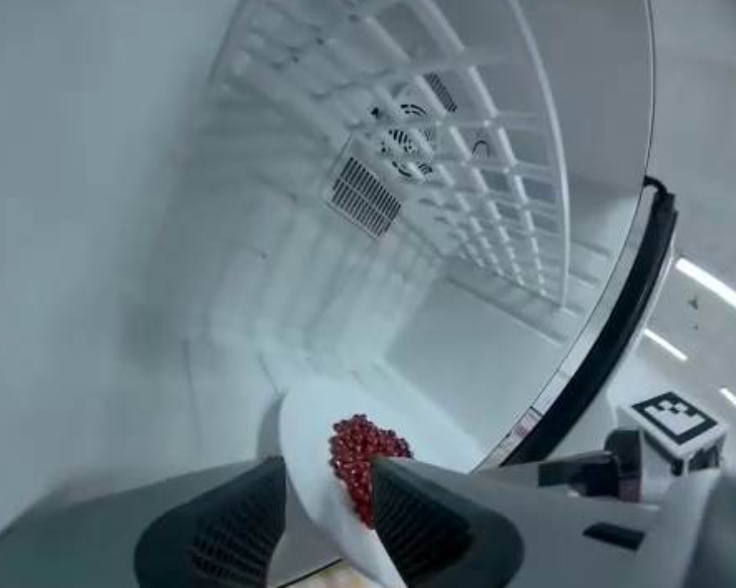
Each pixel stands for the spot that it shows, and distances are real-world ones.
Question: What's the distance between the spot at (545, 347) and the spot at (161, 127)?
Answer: 417mm.

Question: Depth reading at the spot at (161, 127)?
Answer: 125mm.

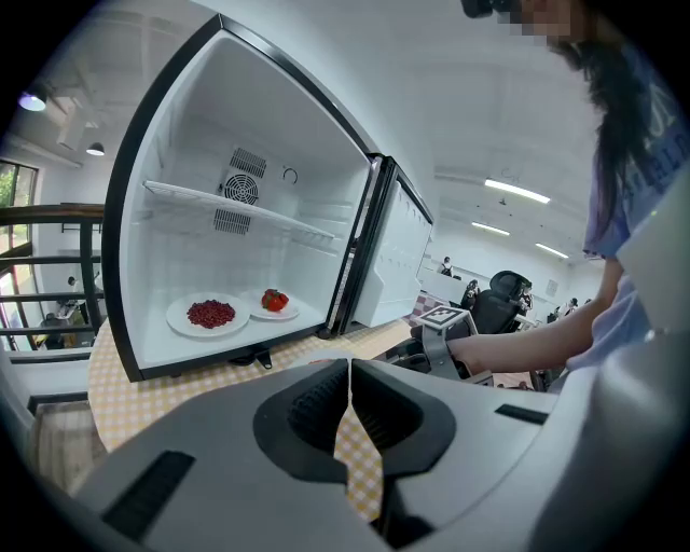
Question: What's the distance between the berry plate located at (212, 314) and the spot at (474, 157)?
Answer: 4072mm.

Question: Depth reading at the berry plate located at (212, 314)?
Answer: 244mm.

